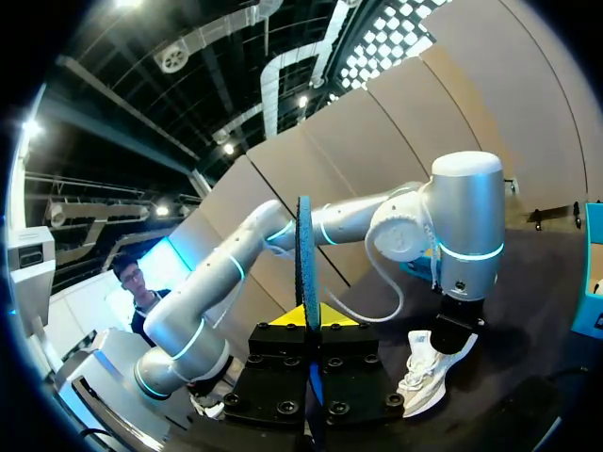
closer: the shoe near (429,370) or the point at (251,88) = shoe near (429,370)
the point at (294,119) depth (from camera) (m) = 5.89
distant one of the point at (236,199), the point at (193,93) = point at (193,93)
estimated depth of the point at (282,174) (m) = 1.69
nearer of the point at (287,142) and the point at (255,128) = point at (287,142)
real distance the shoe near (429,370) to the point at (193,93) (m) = 5.74
